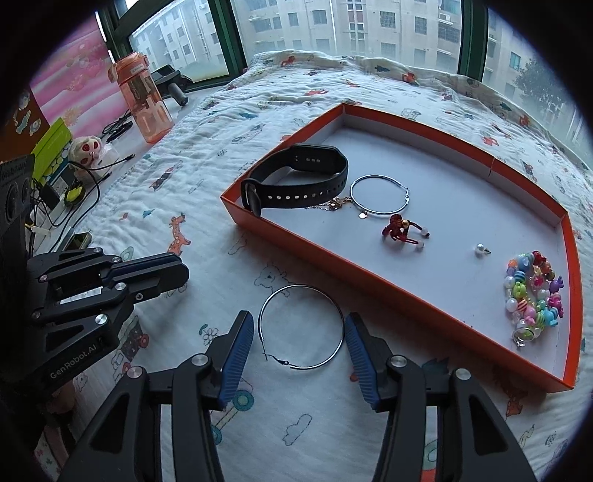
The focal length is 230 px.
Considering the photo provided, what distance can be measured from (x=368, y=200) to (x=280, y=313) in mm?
112

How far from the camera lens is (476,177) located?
177 millimetres

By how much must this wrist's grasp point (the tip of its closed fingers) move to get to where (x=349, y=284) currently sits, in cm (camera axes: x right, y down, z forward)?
(3.0, -1.9, 0.7)

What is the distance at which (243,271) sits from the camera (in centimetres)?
15.7

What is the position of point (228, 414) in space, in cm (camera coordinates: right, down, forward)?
(-4.1, 9.3, 10.6)

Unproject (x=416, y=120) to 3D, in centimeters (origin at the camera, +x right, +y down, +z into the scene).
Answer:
(16.4, -18.9, 24.4)

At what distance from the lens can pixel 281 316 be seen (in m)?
0.136

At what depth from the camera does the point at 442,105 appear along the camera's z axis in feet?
0.876

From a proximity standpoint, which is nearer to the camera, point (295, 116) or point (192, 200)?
point (192, 200)

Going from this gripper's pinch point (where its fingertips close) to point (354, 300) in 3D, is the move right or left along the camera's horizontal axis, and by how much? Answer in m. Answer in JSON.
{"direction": "right", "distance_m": 0.034}

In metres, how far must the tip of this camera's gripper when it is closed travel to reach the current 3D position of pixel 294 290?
0.022

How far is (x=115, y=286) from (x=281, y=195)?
116mm

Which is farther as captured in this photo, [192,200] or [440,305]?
[192,200]

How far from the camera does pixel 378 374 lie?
7.0 cm

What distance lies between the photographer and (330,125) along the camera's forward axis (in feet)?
0.744

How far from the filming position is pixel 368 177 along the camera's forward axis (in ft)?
0.619

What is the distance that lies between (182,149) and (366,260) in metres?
0.300

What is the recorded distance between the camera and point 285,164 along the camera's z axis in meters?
0.195

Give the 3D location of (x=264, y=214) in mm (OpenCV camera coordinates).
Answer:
(-27, -35, 182)

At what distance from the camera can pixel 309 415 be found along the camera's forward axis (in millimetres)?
102

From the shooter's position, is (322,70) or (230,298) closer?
(230,298)

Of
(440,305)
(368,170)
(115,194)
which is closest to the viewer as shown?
(440,305)

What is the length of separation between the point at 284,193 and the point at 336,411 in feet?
0.428

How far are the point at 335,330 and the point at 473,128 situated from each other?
1.179ft

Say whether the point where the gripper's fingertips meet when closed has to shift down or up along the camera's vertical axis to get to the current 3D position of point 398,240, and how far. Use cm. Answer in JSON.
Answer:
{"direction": "up", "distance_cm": 4.8}

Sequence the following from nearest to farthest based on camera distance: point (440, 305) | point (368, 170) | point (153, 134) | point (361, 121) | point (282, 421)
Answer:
point (282, 421)
point (440, 305)
point (368, 170)
point (361, 121)
point (153, 134)

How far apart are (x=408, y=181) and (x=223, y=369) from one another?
20.0 cm
